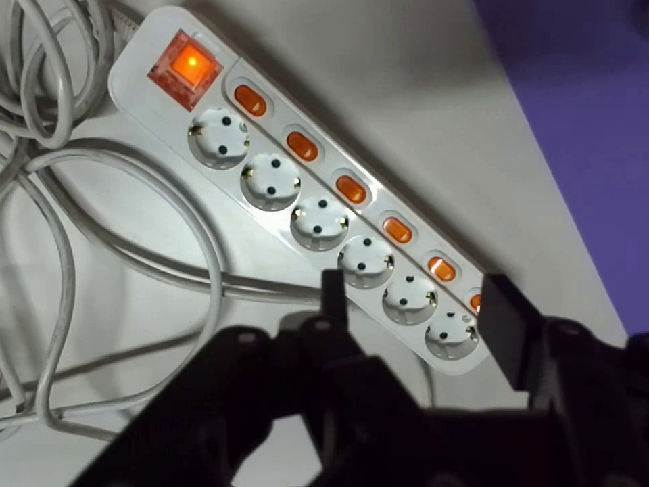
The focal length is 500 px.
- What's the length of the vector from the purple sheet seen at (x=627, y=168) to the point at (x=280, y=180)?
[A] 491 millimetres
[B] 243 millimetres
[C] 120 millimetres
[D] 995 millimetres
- B
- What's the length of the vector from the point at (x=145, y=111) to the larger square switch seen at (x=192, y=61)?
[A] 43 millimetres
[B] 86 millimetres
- A
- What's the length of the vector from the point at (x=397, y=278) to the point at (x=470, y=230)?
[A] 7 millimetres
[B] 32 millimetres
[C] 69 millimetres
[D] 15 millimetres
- C
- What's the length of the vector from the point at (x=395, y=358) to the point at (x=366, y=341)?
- 28 millimetres
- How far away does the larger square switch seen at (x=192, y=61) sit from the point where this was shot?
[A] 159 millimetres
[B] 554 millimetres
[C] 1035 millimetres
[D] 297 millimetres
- D
